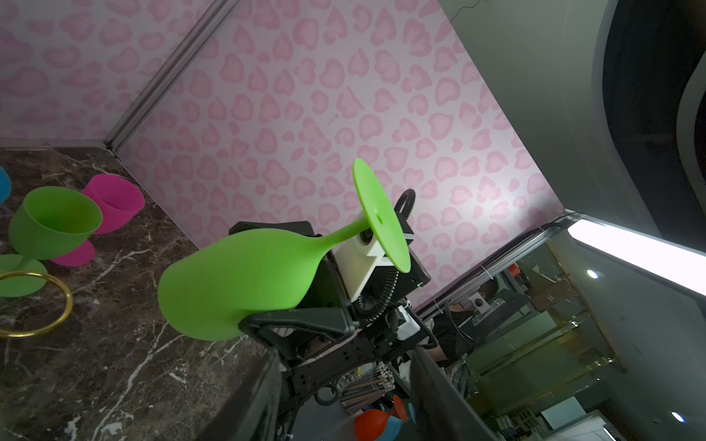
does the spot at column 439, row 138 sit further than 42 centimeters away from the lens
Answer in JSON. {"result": true}
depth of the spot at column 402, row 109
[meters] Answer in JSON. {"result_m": 0.714}
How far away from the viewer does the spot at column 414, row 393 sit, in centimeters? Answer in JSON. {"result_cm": 8.8}
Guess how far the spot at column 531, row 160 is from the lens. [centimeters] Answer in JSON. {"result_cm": 72.6}
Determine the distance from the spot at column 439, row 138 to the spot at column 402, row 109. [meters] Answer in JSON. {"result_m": 0.135}
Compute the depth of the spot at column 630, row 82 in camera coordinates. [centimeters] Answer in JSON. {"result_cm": 169.4}
